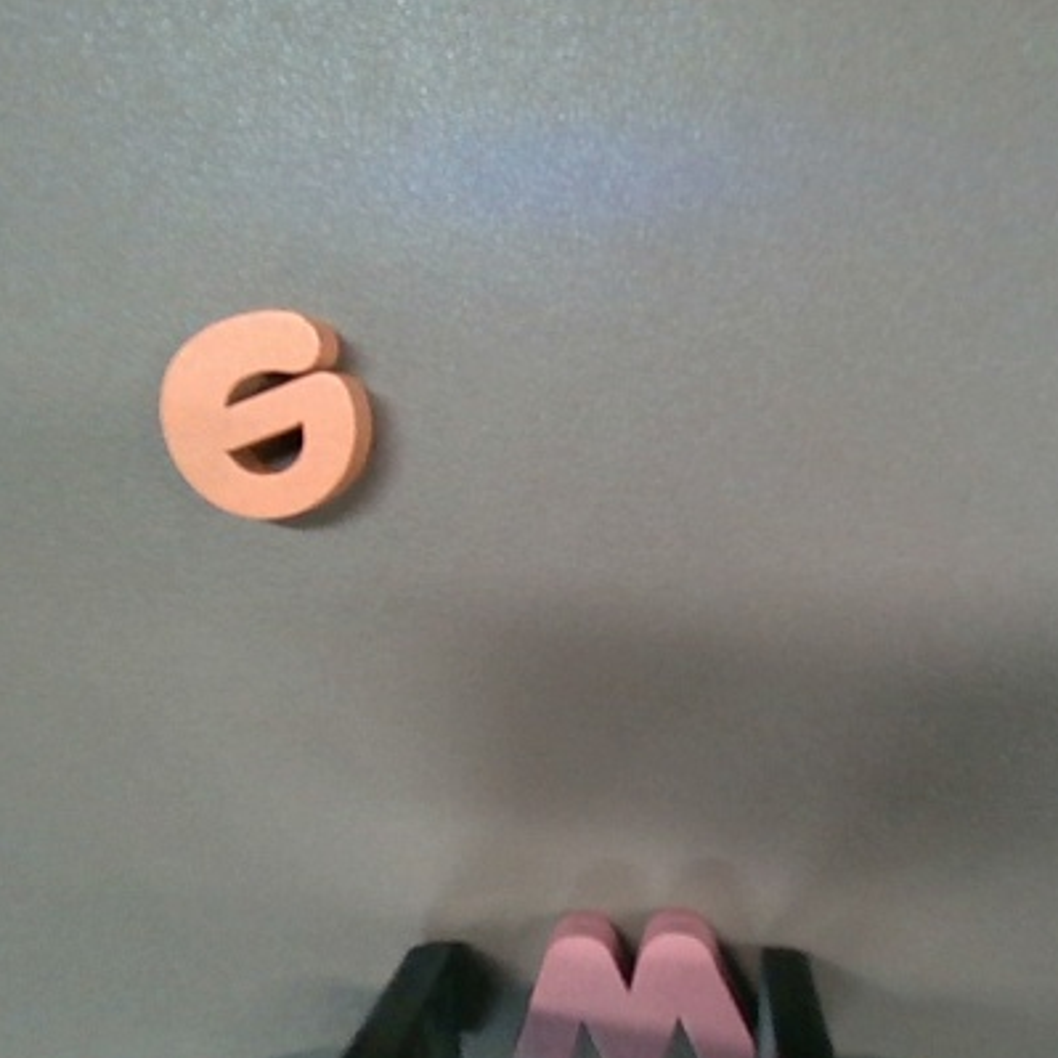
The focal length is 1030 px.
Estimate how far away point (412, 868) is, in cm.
15.2
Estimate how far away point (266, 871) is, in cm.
15.3
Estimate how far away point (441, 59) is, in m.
0.128
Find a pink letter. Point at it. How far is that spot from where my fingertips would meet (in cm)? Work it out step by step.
Where the fingertips would meet: pixel (612, 1008), depth ≈ 16.4 cm
Pink letter: pixel (582, 987), depth ≈ 14.8 cm
Forward = object depth − fingertip depth = 14.8 − 16.4 = -1.6 cm
Right of the fingertips ≈ -0.3 cm
Down from the fingertips ≈ -0.9 cm
Distance = √(forward² + right² + down²) = √((-1.6)² + (-0.3)² + (-0.9)²) = 1.9 cm
